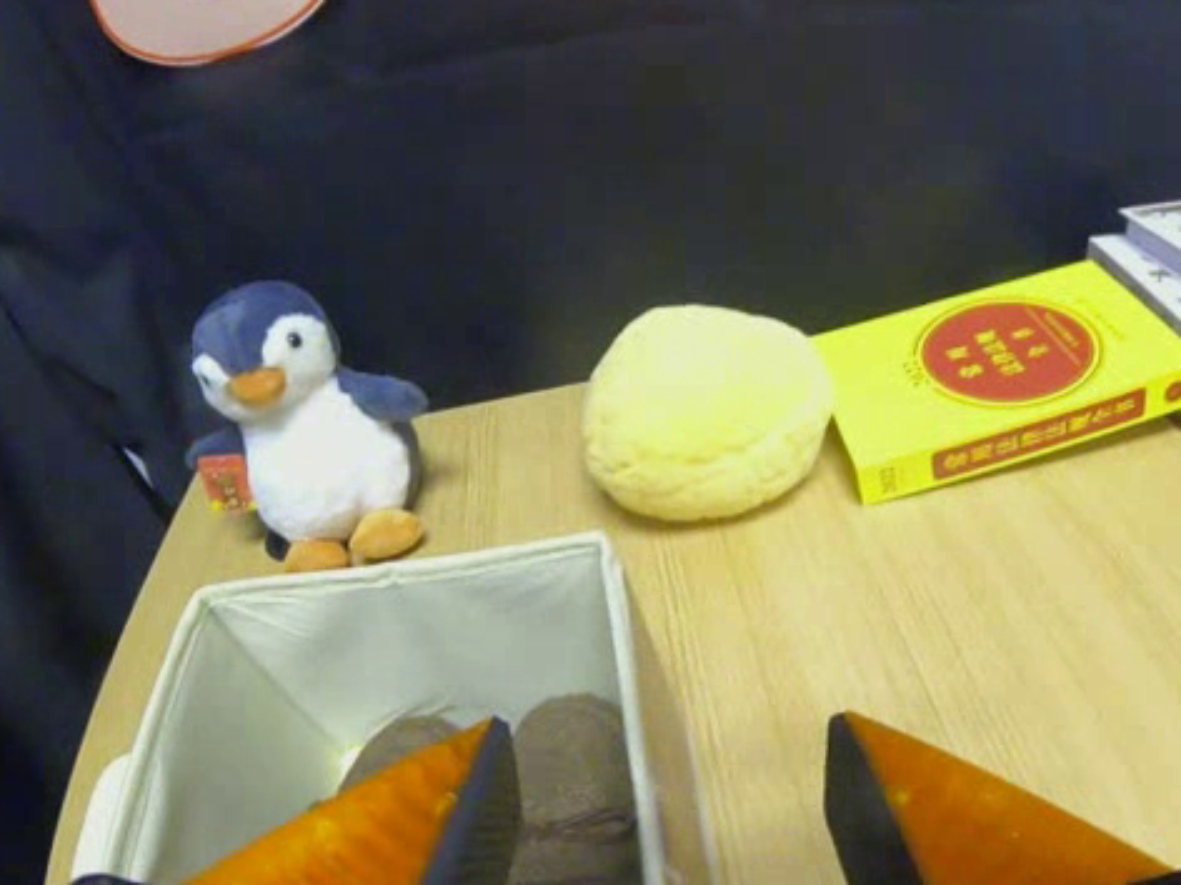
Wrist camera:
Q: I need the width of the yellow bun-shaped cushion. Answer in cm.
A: Roughly 15 cm.
